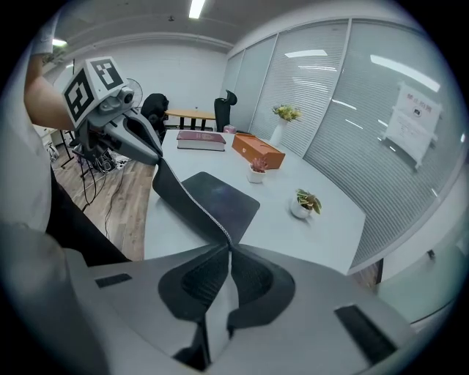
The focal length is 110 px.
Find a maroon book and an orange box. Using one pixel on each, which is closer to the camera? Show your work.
Maroon book: pixel (187, 140), depth ≈ 43.2 cm
Orange box: pixel (248, 145), depth ≈ 47.8 cm
Depths: 43.2 < 47.8
Closer to the camera: maroon book
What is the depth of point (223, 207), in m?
0.26
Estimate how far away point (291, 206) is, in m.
0.29
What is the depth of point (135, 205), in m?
0.93
